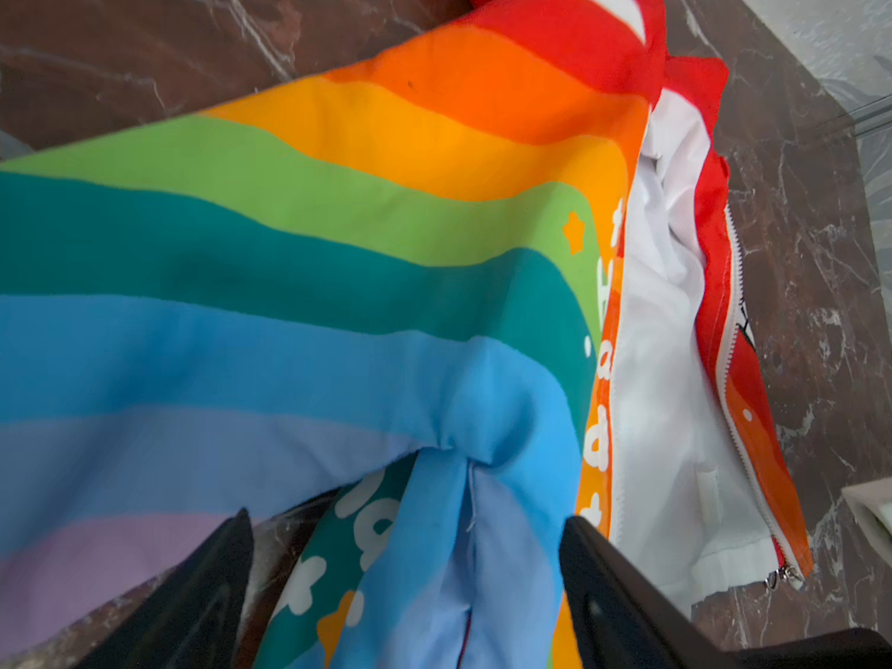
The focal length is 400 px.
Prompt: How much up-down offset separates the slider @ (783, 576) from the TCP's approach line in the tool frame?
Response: Down 223 mm.

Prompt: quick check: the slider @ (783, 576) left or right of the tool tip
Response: Right.

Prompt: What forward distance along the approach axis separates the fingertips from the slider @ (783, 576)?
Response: 126 mm.

